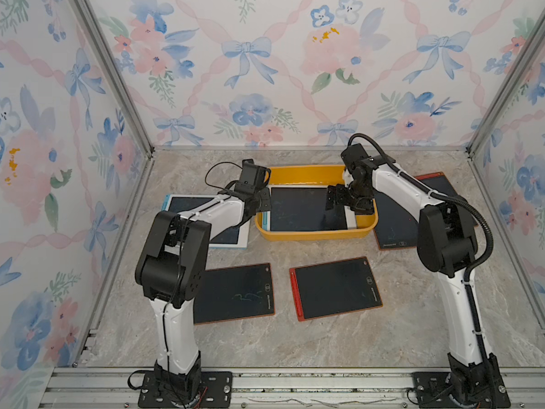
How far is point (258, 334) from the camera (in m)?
0.834
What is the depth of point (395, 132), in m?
1.221
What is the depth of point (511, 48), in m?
0.971
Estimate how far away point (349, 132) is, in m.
1.214
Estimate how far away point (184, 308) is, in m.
0.552
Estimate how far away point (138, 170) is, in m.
1.218
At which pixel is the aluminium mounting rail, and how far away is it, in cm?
(258, 392), 76.8 cm
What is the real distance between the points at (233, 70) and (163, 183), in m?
0.435
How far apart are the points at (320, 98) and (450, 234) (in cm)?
62.1
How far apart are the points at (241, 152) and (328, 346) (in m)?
0.696
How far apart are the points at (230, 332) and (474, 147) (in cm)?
103.5
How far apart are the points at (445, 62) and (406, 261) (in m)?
0.594
